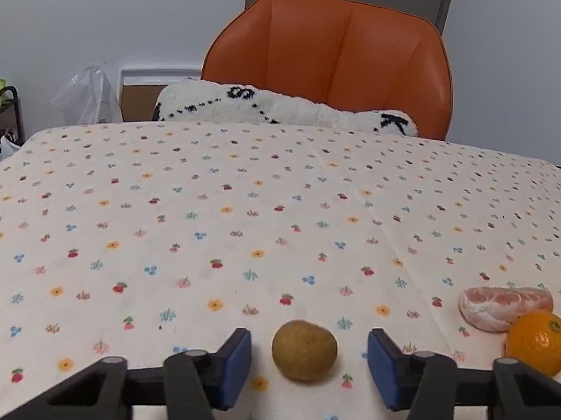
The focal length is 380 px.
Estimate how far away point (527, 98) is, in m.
1.078
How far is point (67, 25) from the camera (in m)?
1.108
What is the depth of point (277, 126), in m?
0.397
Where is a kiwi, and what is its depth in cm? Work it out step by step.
Position in the image: (304, 350)
Edge pixels: (272, 341), (335, 363)
Size in pixels = √((335 − 272)² + (363 − 341)²) = 67 px
Real size ≈ 2.8 cm
Distance from the camera = focal length × real size ÷ size in pixels = 380 × 2.8 ÷ 67 = 15.9 cm
